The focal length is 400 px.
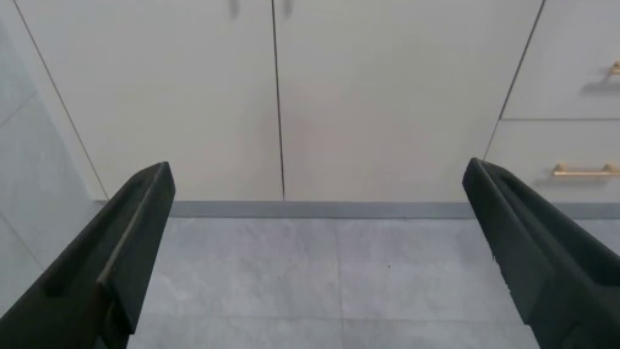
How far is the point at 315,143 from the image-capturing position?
0.836 metres

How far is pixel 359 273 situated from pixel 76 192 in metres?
0.662

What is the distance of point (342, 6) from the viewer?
646 mm

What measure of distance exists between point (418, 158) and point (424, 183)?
7.8 centimetres

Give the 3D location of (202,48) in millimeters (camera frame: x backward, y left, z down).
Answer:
(-685, 184, -216)

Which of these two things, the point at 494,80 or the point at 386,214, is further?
the point at 386,214

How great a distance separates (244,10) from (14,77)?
412 millimetres

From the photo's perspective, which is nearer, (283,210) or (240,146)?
(240,146)

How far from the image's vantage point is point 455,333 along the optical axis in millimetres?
817

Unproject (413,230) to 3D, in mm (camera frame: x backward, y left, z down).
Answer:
(-1017, -260, 143)

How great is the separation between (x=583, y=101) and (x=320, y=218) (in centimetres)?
61.6

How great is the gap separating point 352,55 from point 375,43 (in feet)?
0.142

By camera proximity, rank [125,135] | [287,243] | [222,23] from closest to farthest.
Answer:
[222,23] → [125,135] → [287,243]

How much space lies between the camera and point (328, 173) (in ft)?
2.927

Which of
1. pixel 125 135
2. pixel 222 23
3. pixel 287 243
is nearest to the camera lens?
pixel 222 23

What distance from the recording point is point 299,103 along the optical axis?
76.7 cm

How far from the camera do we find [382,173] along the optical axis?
89.4cm

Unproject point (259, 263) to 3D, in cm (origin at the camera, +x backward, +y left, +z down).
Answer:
(-94.7, 12.3, 21.5)

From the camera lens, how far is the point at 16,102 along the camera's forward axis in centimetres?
66.3

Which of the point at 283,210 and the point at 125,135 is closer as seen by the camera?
the point at 125,135

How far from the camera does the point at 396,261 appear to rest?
3.112ft

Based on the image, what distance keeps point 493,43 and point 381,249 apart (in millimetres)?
510

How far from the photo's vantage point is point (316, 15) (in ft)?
2.146
